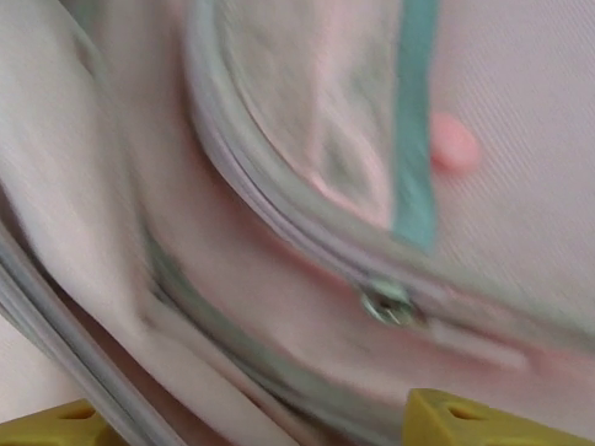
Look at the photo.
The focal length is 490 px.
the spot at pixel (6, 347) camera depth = 0.094 m
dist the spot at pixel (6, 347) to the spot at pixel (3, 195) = 0.038 m
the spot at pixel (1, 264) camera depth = 0.073 m
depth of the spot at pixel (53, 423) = 0.073 m
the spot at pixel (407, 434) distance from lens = 0.094 m
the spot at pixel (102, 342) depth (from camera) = 0.079 m
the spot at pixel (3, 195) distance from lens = 0.073 m
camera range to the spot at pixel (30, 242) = 0.074 m
